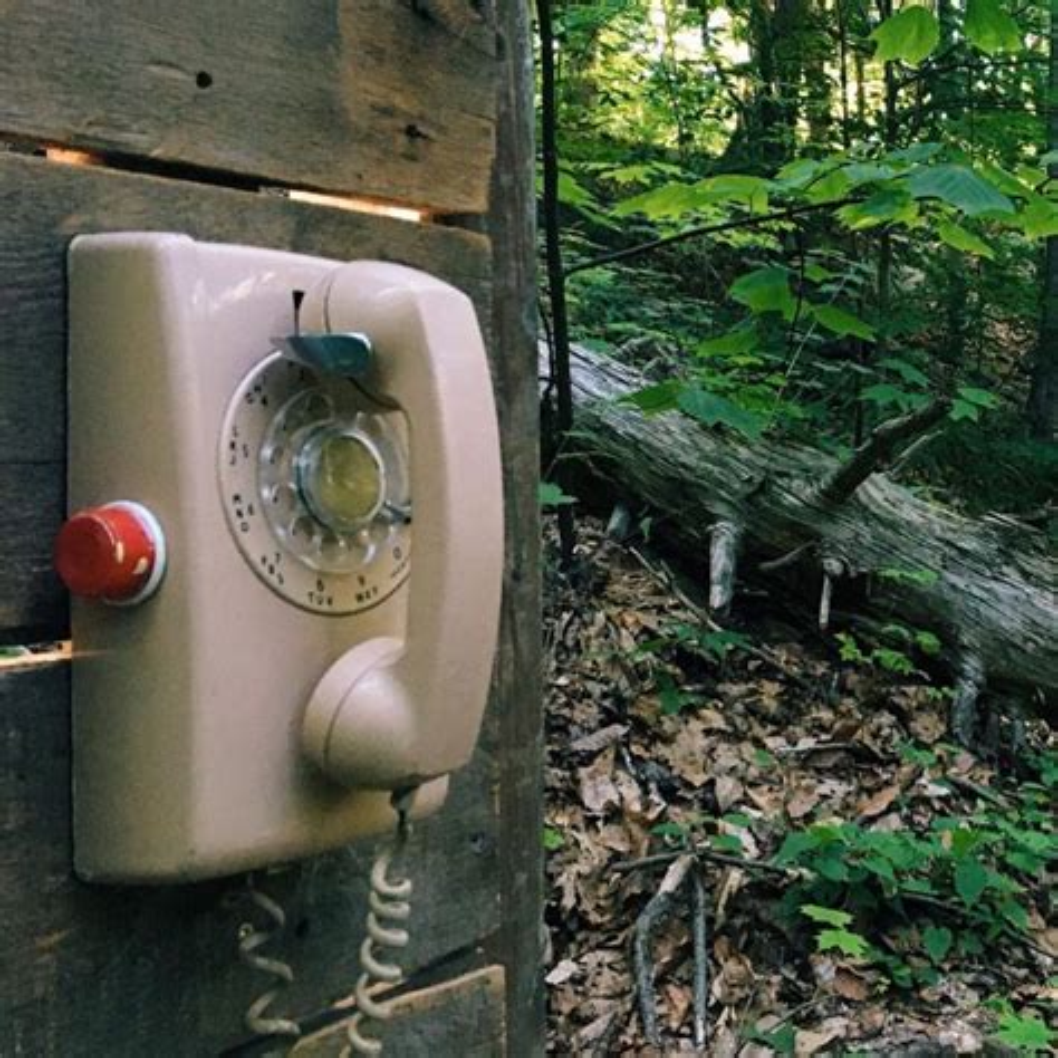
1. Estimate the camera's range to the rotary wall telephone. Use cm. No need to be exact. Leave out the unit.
70
